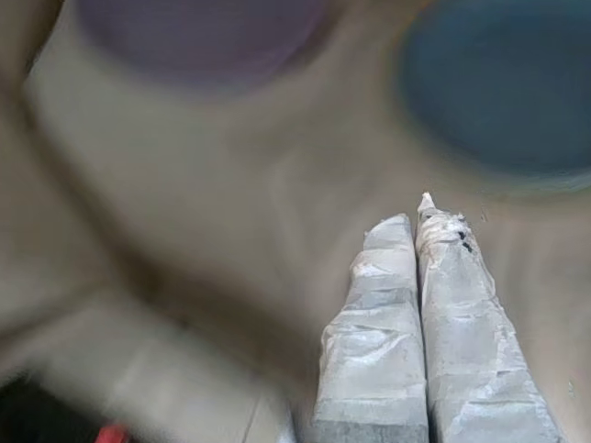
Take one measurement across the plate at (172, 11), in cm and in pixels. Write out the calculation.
Actual size: about 20.2 cm
Opposite edges: (74, 11), (334, 11)
Apparent size = 334 - 74 = 260 px
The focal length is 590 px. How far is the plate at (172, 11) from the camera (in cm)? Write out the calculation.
Distance = focal length * actual size / apparent size = 590 * 20.2 / 260 = 45.8 cm
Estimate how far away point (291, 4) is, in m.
0.467
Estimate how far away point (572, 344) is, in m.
0.375
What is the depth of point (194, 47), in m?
0.450
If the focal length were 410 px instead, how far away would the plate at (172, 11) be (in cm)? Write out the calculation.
Distance = focal length * actual size / apparent size = 410 * 20.2 / 260 = 31.9 cm
